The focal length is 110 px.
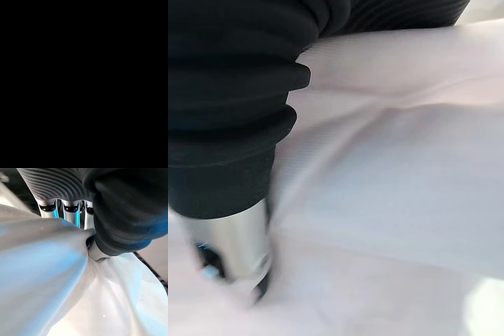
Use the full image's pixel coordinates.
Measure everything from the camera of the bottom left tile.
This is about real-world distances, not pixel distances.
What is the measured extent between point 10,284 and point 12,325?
1.08 inches

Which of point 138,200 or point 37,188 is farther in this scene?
point 37,188

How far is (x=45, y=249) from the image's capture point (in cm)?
8.8

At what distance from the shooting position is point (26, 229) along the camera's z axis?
0.293 ft

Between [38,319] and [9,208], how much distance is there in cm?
9.5

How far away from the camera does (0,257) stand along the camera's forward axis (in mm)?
80

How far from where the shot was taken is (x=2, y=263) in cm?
7.9

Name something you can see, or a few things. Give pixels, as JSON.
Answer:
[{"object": "white cloth", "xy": [105, 301]}]

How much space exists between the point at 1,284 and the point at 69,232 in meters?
0.064

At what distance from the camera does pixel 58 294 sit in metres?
0.083

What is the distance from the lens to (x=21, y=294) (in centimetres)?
7.6

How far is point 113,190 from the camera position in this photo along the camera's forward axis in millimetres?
43

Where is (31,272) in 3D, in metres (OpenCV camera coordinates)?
(-0.041, 0.016, 0.082)

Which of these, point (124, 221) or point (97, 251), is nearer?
point (124, 221)

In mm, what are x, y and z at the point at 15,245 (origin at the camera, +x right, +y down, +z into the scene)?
(-55, -5, 85)

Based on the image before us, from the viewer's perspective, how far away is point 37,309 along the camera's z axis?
77 millimetres
